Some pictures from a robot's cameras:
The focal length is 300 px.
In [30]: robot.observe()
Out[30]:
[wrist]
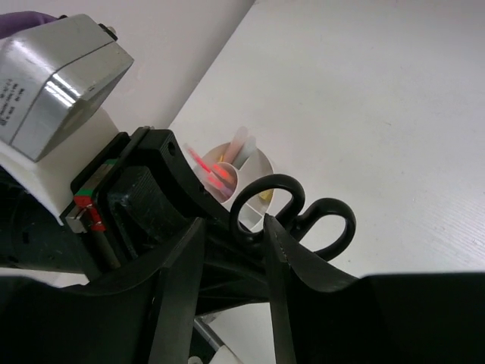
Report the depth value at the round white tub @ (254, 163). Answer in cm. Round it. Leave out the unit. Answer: 43
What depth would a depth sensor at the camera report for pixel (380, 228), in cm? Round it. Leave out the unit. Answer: 41
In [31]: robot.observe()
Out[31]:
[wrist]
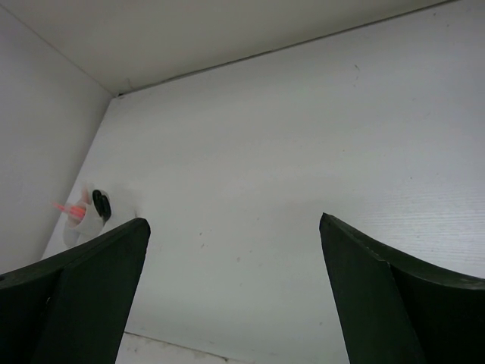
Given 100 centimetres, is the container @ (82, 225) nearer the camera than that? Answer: Yes
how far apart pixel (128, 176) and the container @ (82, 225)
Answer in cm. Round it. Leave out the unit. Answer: 22
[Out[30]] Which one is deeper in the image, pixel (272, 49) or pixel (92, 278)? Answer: pixel (272, 49)
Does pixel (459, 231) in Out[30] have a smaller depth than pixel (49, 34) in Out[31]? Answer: Yes
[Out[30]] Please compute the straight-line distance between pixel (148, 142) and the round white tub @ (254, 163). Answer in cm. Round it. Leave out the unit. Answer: 29
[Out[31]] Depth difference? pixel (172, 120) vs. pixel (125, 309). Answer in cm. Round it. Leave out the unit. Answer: 72
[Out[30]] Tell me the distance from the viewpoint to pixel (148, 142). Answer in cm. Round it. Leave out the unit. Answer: 15
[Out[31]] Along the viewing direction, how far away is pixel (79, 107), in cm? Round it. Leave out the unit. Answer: 98
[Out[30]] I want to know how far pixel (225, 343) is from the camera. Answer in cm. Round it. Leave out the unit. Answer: 46
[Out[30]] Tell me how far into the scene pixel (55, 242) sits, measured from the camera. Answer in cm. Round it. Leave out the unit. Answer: 15
